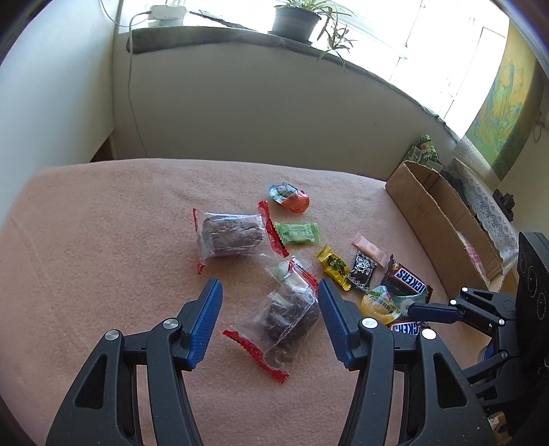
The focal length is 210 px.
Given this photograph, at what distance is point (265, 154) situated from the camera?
702 millimetres

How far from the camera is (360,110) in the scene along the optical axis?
61.9cm

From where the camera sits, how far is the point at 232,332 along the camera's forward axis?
0.13 metres

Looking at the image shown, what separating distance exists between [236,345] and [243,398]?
0.131ft

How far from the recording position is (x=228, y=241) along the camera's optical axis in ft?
0.50

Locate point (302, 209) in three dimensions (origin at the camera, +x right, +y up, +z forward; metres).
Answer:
(0.034, 0.020, 0.229)

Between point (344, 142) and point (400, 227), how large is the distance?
22.23 inches

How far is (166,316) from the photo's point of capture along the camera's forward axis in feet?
0.43

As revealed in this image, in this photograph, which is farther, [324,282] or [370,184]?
[370,184]

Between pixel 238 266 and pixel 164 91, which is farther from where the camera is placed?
pixel 164 91

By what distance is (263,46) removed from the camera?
0.41 m

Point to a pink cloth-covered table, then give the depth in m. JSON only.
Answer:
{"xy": [102, 239], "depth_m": 0.149}

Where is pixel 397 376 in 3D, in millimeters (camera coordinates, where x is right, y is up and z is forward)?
(116, -137, 132)

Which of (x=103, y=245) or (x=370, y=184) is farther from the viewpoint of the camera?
(x=370, y=184)

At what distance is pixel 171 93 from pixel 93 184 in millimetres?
435

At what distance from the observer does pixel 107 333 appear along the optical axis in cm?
6.1

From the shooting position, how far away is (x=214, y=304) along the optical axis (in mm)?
102

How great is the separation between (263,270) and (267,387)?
3.82 inches
